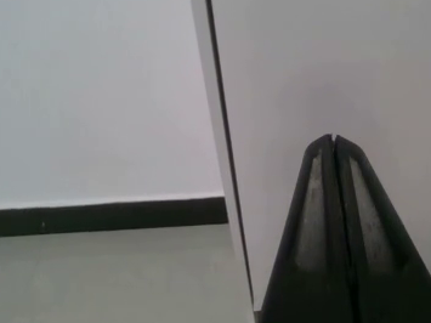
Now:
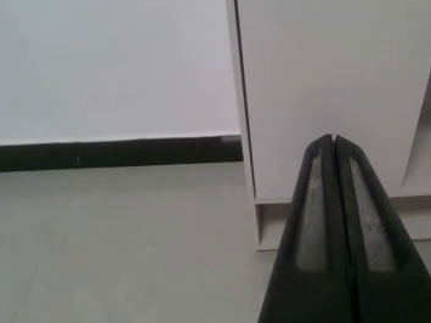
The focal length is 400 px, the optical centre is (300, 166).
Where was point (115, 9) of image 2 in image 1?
[72, 58]
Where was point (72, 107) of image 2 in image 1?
[28, 169]
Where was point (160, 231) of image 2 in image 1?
[135, 322]
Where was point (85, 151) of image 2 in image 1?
[48, 216]
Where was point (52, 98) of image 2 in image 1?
[3, 160]
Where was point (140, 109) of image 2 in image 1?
[111, 170]
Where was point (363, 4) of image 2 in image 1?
[404, 93]
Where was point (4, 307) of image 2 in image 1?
out of view
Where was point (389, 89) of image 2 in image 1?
[430, 192]
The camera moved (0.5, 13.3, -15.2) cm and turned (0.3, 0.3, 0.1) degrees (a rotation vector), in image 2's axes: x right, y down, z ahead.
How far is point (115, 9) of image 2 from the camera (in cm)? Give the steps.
In image 1: (72, 58)
Lens distortion: small
With the camera's turn undone = (72, 58) rotated by (-0.3, -0.3, -0.1) degrees = (69, 60)
Disparity in y = 60 - 9 = 51 px
Pixels from centre = 60 - 166 = -106 px
Depth = (focal length · move down - pixels from centre · move ahead) / disparity = (400 · 13.3 - (-106) · (-15.2)) / 51 = (5320 - 1611.2) / 51 = 3708.8 / 51 = 72.7 cm
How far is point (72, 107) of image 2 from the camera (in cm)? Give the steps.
In image 1: (28, 169)
Lens distortion: small
With the camera's turn undone = (28, 169) rotated by (-0.3, -0.3, -0.1) degrees = (25, 172)
Disparity in y = 172 - 107 = 65 px
Pixels from centre = 172 - 166 = 6 px
Depth = (focal length · move down - pixels from centre · move ahead) / disparity = (400 · 13.3 - 6 · (-15.2)) / 65 = (5320 - (-91.2)) / 65 = 5411.2 / 65 = 83.2 cm
